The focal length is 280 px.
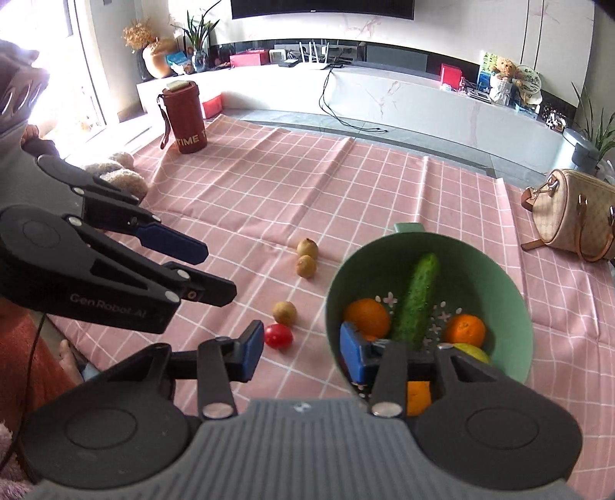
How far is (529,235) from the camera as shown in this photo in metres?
0.376

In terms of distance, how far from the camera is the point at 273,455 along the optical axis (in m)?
0.041

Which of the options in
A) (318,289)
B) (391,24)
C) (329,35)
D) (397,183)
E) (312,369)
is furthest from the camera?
(329,35)

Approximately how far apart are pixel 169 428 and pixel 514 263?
44.3cm

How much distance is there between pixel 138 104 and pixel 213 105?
1.101 m

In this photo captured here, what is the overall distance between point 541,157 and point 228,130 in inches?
67.94

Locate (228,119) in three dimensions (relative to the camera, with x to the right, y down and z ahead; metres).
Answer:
(-0.187, -0.351, 0.648)

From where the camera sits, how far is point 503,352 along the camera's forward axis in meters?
0.220

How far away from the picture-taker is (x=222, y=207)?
0.440 metres

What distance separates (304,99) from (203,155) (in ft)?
4.362

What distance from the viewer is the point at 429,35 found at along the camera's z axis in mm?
1199

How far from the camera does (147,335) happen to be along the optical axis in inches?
11.75

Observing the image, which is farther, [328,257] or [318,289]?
[328,257]

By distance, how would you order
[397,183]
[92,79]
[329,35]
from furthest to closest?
[92,79] > [329,35] > [397,183]

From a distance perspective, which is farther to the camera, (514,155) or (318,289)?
(514,155)

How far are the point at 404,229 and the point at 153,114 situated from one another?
99.16 inches

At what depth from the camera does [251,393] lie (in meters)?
0.255

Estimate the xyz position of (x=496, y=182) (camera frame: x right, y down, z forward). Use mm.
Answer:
(393, -157, 474)

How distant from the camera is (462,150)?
1365mm

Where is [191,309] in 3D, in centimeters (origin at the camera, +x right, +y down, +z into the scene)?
(-13.0, 5.8, 32.0)

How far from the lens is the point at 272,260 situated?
364mm

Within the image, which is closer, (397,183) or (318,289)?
(318,289)

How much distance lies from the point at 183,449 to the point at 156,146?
2.482 ft
